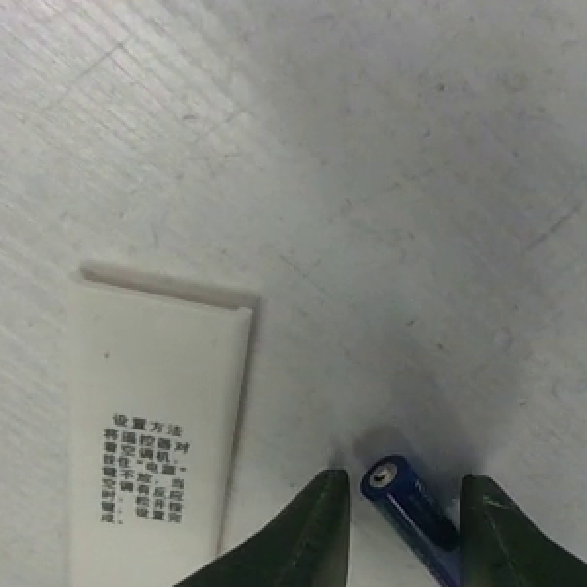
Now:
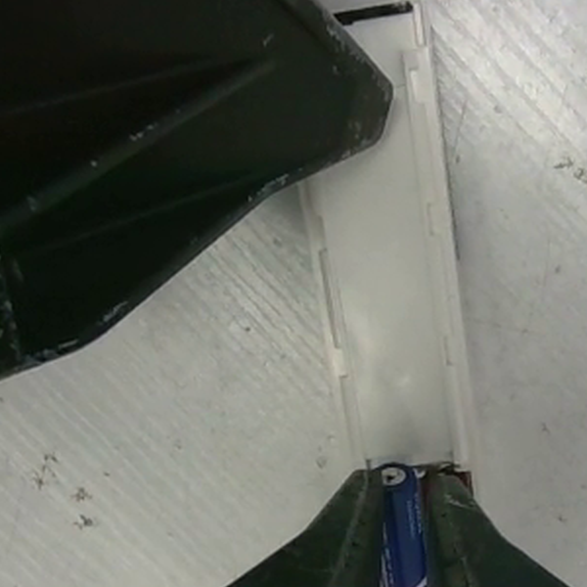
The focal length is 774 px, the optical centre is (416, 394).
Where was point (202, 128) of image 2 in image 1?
moved
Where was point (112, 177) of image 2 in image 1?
moved
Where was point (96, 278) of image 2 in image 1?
moved
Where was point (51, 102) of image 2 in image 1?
moved
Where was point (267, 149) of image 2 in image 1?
moved
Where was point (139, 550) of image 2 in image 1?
out of view
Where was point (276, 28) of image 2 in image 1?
moved
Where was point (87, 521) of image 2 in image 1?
out of view
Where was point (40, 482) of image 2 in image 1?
out of view
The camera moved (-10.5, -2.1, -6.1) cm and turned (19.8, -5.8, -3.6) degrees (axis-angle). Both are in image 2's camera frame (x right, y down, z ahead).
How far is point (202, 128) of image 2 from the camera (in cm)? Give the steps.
Match in image 1: it moved, so can't triangulate
Estimated depth ~ 10.6 cm
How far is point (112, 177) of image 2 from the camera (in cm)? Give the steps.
Match in image 1: it moved, so can't triangulate
Estimated depth ~ 9.9 cm
